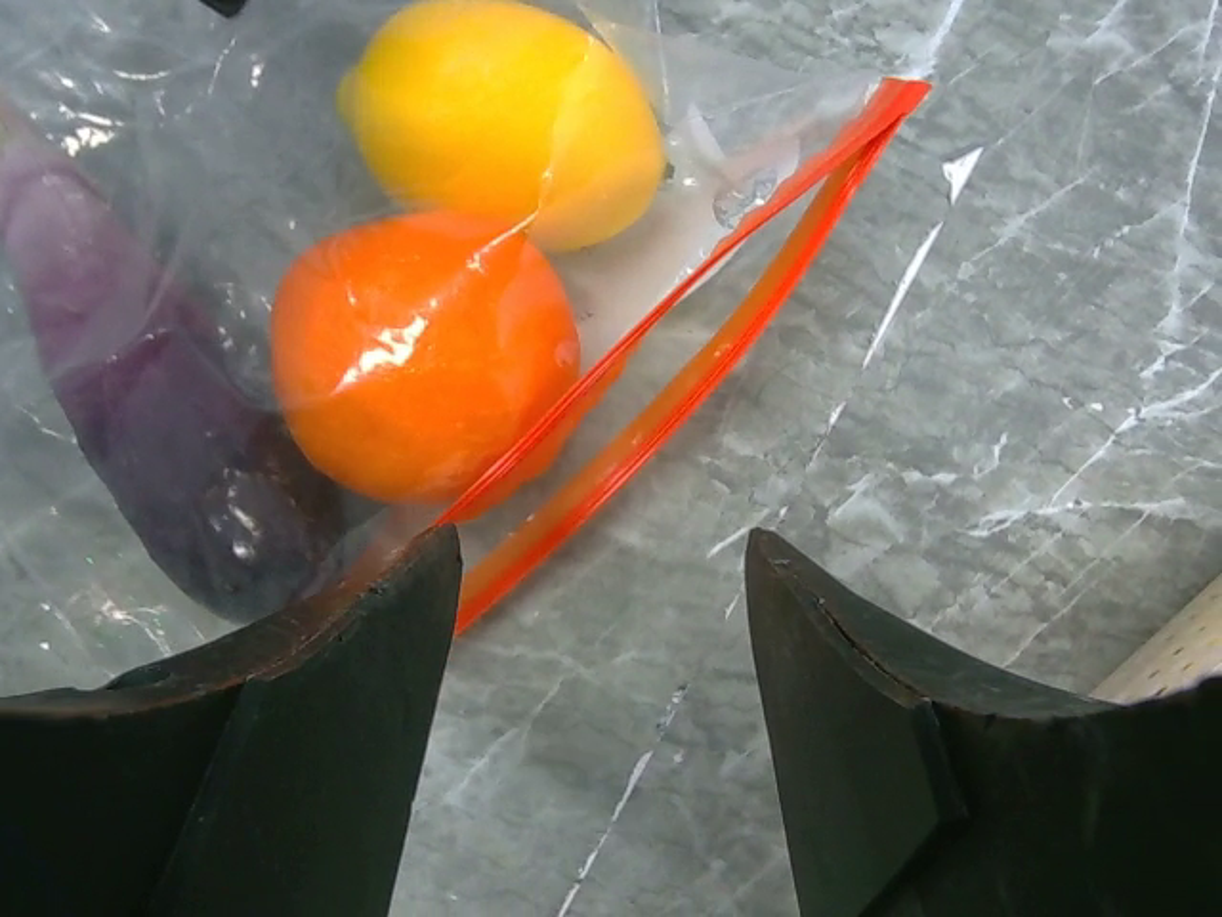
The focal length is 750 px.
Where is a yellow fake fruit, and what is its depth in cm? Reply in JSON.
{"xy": [482, 106], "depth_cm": 18.1}
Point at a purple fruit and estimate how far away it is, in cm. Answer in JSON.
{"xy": [226, 505], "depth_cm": 17.9}
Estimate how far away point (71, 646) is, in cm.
20.4
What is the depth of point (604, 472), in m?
0.231
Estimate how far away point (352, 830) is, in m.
0.092
